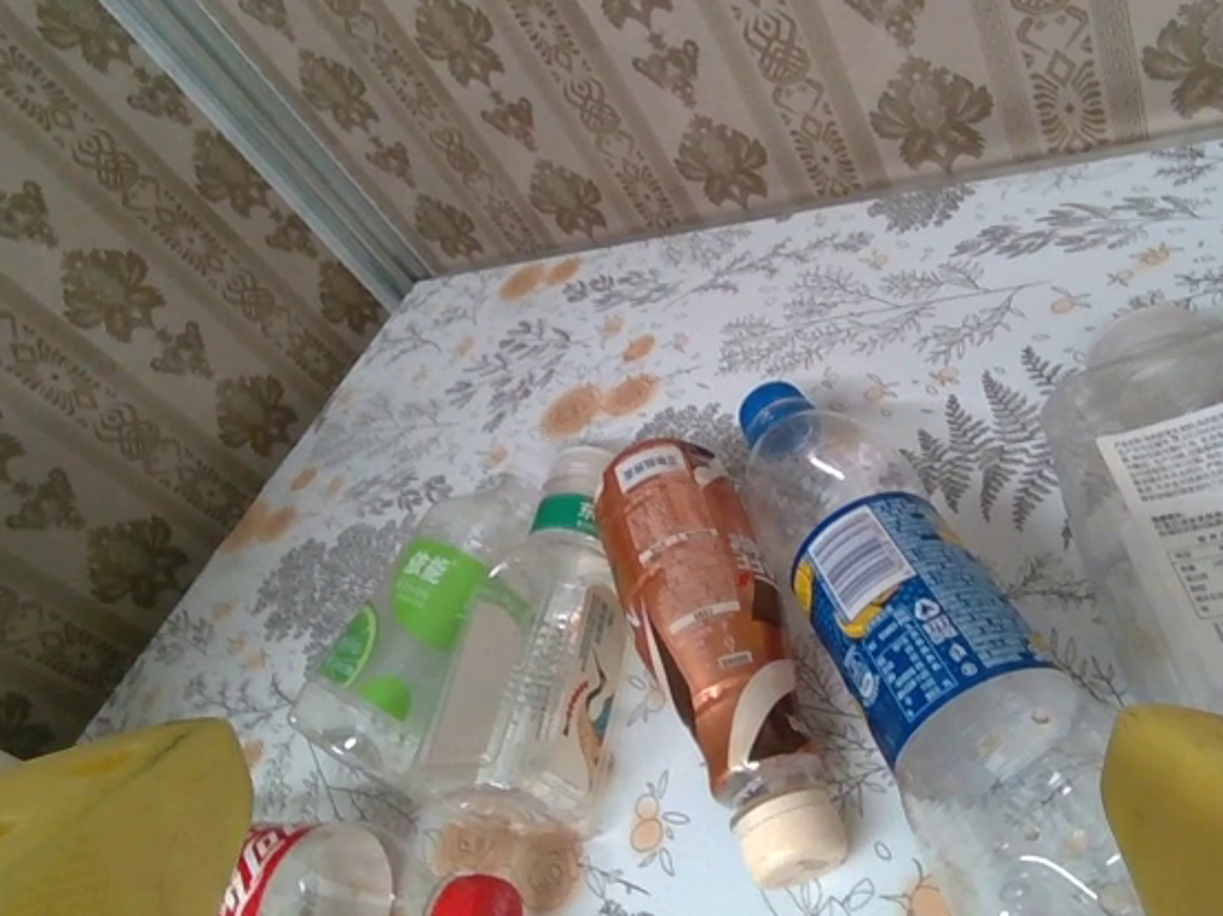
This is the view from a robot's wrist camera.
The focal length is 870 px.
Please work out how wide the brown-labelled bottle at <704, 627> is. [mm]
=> Best guess: 47 millimeters.
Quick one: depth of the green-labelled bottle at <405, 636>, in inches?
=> Depth: 14.2 inches.
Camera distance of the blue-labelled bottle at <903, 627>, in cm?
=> That's 24.6 centimeters.
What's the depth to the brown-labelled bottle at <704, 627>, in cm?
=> About 29.3 centimeters.
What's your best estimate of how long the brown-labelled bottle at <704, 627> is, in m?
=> around 0.163 meters
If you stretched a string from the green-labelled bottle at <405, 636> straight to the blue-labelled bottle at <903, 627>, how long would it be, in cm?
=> I'd say 21.3 centimeters.
